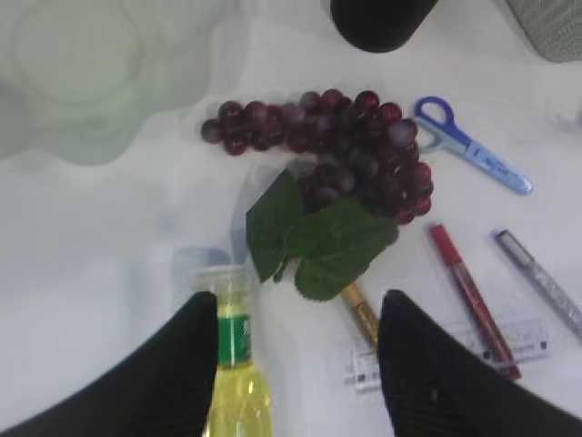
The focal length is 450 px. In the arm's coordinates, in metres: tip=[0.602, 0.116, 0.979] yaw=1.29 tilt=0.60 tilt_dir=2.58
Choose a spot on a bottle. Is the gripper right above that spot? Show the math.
Bottle: pixel (239, 413)
Spot straight below the gripper: (246, 306)
Offset right in the image ≈ -0.003 m
Offset up in the image ≈ -0.058 m
Image right, in the arm's axes = (cos(yaw), sin(yaw)) = (cos(1.29), sin(1.29)) = (0.277, 0.961)
Image up, in the arm's axes = (-sin(yaw), cos(yaw)) = (-0.961, 0.277)
Move = offset right × image right + offset up × image up = -0.003 × (0.277, 0.961) + (-0.058) × (-0.961, 0.277) = (0.055, -0.019) m
Target = tip + move = (0.602, 0.116) + (0.055, -0.019) = (0.657, 0.097) m
Length of the move = √(0.055² + (-0.019)²) = 0.058 m
Lined up (within 0.02 m)? 0.058 ≥ 0.02, so no
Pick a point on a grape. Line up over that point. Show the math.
Grape: pixel (211, 131)
Spot straight below the gripper: (246, 306)
Offset right in the image ≈ -0.026 m
Offset up in the image ≈ 0.123 m
Image right, in the arm's axes = (cos(yaw), sin(yaw)) = (cos(1.29), sin(1.29)) = (0.277, 0.961)
Image up, in the arm's axes = (-sin(yaw), cos(yaw)) = (-0.961, 0.277)
Move = offset right × image right + offset up × image up = -0.026 × (0.277, 0.961) + 0.123 × (-0.961, 0.277) = (-0.125, 0.009) m
Target = tip + move = (0.602, 0.116) + (-0.125, 0.009) = (0.477, 0.125) m
Length of the move = √((-0.125)² + 0.009²) = 0.125 m
Lined up before the move (within 0.02 m)? 0.125 ≥ 0.02, so no
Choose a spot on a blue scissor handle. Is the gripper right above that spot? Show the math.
Blue scissor handle: pixel (449, 127)
Spot straight below the gripper: (246, 306)
Offset right in the image ≈ 0.173 m
Offset up in the image ≈ 0.148 m
Image right, in the arm's axes = (cos(yaw), sin(yaw)) = (cos(1.29), sin(1.29)) = (0.277, 0.961)
Image up, in the arm's axes = (-sin(yaw), cos(yaw)) = (-0.961, 0.277)
Move = offset right × image right + offset up × image up = 0.173 × (0.277, 0.961) + 0.148 × (-0.961, 0.277) = (-0.094, 0.207) m
Target = tip + move = (0.602, 0.116) + (-0.094, 0.207) = (0.508, 0.323) m
Length of the move = √((-0.094)² + 0.207²) = 0.227 m
Lined up (within 0.02 m)? 0.227 ≥ 0.02, so no
